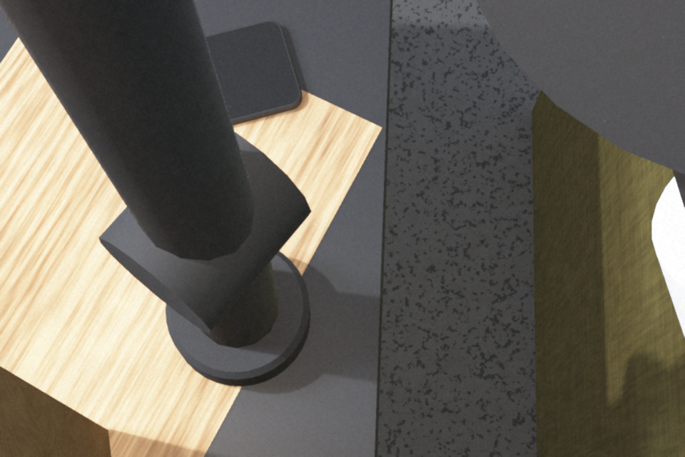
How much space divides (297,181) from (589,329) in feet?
1.543

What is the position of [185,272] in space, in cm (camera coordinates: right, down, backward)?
(-7.2, 2.0, -47.2)

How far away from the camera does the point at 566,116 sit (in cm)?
124.0

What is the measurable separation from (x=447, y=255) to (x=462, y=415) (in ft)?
0.722

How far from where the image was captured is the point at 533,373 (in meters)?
1.371

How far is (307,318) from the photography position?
2.194 feet

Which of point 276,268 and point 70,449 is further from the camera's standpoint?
point 276,268

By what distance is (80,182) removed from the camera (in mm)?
731

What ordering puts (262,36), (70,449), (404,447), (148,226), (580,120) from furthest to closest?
(404,447) → (262,36) → (70,449) → (148,226) → (580,120)

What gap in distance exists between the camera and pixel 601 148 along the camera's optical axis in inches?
41.60

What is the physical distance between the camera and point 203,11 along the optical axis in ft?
2.544

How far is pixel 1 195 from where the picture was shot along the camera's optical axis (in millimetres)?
728

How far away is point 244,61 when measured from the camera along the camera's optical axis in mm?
753

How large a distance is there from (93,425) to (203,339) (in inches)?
3.39

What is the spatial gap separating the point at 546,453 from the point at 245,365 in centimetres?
72.0

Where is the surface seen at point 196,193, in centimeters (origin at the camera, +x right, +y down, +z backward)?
(-5.8, -1.4, -40.6)

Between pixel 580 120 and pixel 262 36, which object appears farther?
pixel 262 36

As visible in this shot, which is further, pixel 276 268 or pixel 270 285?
pixel 276 268

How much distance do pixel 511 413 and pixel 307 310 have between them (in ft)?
2.465

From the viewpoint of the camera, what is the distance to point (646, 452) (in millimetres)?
854

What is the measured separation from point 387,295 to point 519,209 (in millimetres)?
226

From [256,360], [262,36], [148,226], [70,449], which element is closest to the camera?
[148,226]

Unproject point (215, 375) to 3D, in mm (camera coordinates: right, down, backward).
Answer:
(-82, 94, -657)
